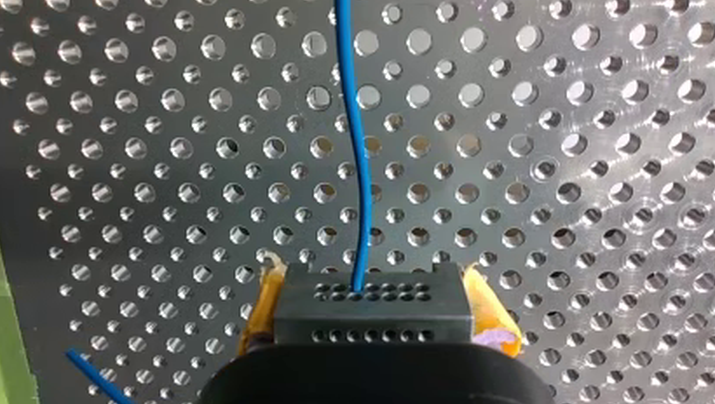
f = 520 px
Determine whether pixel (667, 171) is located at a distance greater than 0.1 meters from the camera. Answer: Yes
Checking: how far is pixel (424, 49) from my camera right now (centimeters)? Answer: Approx. 20.1 centimeters
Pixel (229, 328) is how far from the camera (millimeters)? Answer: Approx. 257 millimeters
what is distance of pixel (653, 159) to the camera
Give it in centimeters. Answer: Approx. 20.6 centimeters
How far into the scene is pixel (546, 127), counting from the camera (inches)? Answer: Approx. 8.1 inches
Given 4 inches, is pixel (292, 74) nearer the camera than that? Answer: No
